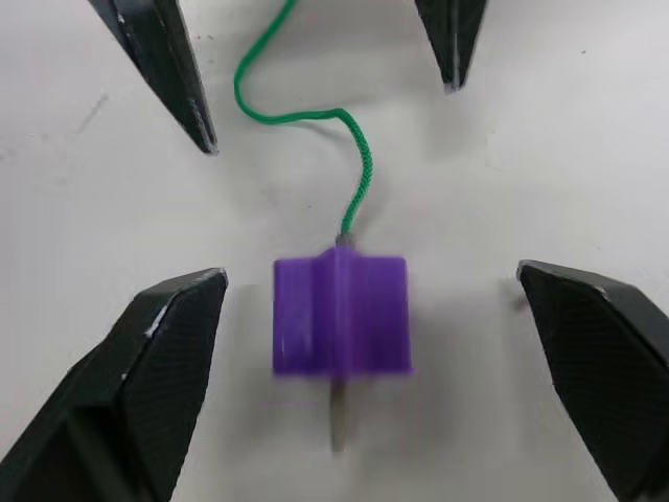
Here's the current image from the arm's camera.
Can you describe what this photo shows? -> A purple block with a thin rod sticking out below it is seen against a pale, slightly marked surface. A green cord runs up from the top of the block. Black gripper-like tips reach in from the edges of the view.
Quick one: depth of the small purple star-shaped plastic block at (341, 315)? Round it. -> Approx. 9 cm.
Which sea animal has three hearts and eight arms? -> An octopus
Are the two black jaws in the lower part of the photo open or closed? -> They are open, with a gap between them.
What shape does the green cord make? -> A wavy S-like curve
